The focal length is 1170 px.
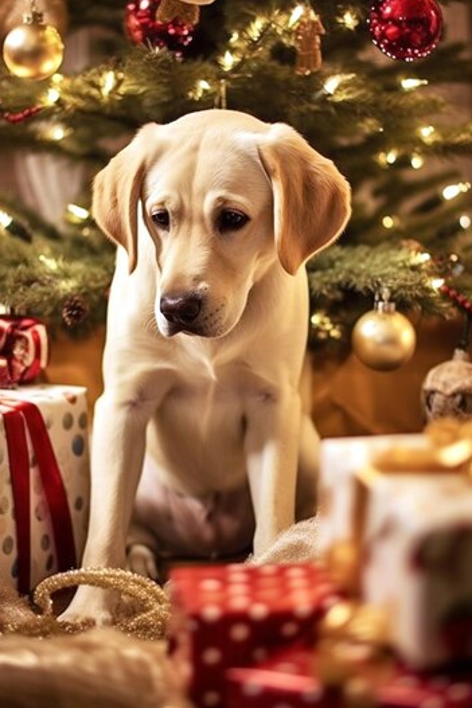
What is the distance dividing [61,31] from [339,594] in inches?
80.5

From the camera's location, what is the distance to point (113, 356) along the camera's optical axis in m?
2.06

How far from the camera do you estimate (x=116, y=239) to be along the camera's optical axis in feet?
6.54

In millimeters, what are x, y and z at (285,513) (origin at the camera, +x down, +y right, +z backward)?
(287, 89, -2103)

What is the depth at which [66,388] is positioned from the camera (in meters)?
2.30

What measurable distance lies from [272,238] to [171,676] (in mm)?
977

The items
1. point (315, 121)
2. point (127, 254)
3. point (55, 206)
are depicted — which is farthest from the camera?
point (55, 206)

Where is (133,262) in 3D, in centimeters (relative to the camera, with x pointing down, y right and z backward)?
(-15, -17, -198)

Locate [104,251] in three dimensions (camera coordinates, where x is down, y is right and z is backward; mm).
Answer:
(-234, -301, -2676)

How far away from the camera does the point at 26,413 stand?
2104 mm

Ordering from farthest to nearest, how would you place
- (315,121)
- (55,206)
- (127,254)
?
1. (55,206)
2. (315,121)
3. (127,254)

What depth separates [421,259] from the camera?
8.07 ft

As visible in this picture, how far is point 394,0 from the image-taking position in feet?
7.11

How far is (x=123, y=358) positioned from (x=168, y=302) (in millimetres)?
278

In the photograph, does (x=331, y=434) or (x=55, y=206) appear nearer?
(x=331, y=434)

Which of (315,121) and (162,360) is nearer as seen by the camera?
(162,360)

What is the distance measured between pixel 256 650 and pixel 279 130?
1.13 metres

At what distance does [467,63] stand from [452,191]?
0.30 metres

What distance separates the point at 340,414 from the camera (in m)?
2.61

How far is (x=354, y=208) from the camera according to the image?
2761mm

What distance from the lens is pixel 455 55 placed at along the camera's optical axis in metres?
2.80

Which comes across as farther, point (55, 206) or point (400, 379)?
point (55, 206)

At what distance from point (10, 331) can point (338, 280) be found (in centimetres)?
68
